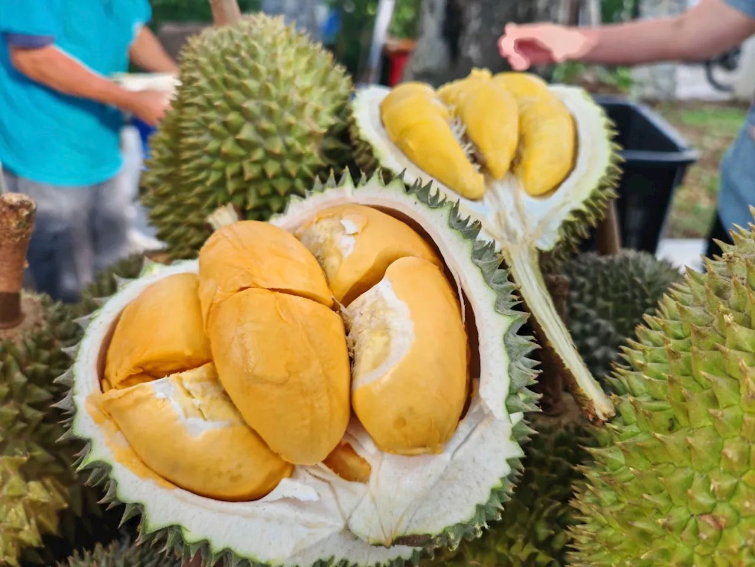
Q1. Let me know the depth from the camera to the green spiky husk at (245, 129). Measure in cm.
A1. 62.5

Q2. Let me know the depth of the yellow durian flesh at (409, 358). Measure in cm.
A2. 46.6

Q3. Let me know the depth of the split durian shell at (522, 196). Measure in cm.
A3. 61.3

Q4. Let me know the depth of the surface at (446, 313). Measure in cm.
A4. 48.4

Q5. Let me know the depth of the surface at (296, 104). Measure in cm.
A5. 63.4

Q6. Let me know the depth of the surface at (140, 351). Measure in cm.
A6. 48.5

